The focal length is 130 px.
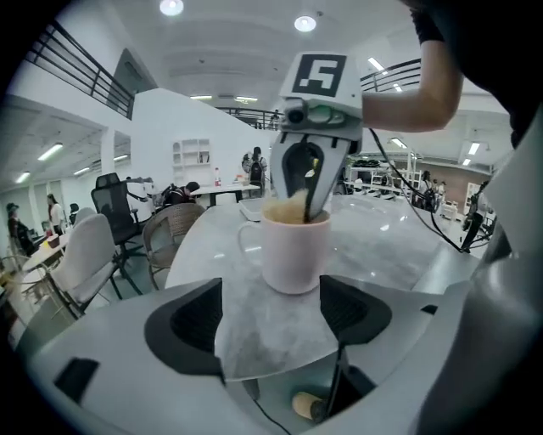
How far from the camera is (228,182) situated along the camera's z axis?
315.7 cm

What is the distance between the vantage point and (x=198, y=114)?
2.439 meters

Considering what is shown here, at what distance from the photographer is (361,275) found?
6.22 inches

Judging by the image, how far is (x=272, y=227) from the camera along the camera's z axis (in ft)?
0.395

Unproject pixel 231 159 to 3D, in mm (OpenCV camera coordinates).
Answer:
(-1069, -1477, 3048)

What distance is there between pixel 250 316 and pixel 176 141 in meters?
3.786

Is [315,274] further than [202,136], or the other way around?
[202,136]

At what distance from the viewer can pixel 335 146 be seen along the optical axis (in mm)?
122

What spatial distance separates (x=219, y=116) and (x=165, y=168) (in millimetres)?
1866

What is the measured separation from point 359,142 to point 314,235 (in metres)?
0.125

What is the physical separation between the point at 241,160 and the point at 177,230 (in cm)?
271.5

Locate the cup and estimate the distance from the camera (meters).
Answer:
[293, 251], 0.117 meters

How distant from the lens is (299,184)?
172 millimetres

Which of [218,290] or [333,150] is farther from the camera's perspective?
[333,150]

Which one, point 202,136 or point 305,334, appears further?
point 202,136

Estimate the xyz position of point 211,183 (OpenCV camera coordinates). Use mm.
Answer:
(-1544, -828, 3007)

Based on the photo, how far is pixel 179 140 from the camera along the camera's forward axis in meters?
2.433

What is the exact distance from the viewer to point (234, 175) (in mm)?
3178
